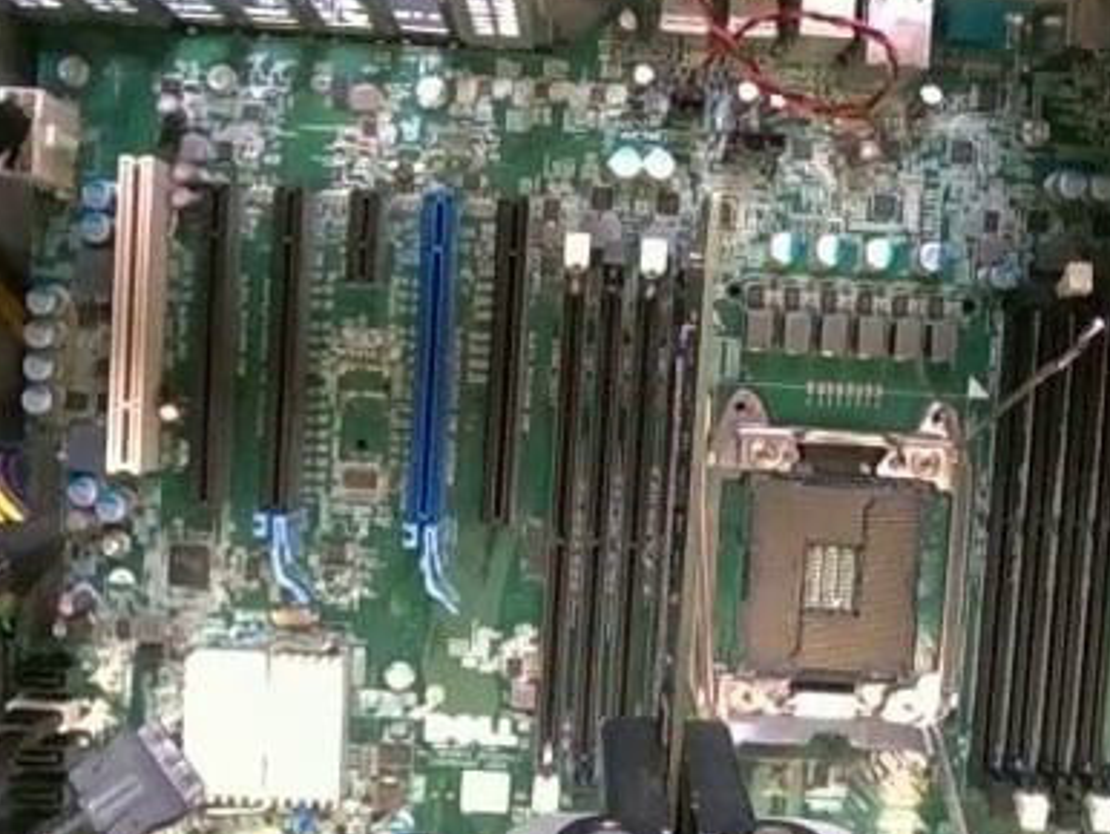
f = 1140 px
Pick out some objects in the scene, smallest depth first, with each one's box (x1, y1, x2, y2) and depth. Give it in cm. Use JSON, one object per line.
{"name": "beige pci slot", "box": [106, 155, 173, 475], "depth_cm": 29.8}
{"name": "black pcie slot", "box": [187, 184, 242, 506], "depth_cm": 30.7}
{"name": "blue pcie slot", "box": [405, 190, 460, 613], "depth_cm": 30.8}
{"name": "black ram slot", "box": [345, 190, 382, 285], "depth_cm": 30.8}
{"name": "black pcie slot", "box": [480, 198, 529, 523], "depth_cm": 30.9}
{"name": "black ram slot", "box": [262, 190, 308, 509], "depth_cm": 31.0}
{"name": "black pcie slot", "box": [604, 279, 673, 716], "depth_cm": 31.7}
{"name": "black pcie slot", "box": [572, 265, 627, 779], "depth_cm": 31.8}
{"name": "black pcie slot", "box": [538, 273, 587, 753], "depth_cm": 31.8}
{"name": "black ram slot", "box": [972, 308, 1038, 776], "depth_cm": 32.2}

